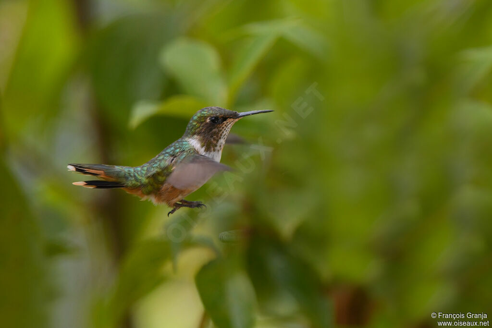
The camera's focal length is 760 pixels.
Input: What is the length of the hummingbird at (173, 163) at its widest or tallest, whichever is longer? Report lengths in inches. Answer in JSON.
Output: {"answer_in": 2.9}
Input: How wide does the hand have to open to take the hummingbird at (173, 163)? Report lengths in inches. Answer in JSON.
Output: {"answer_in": 0.9}
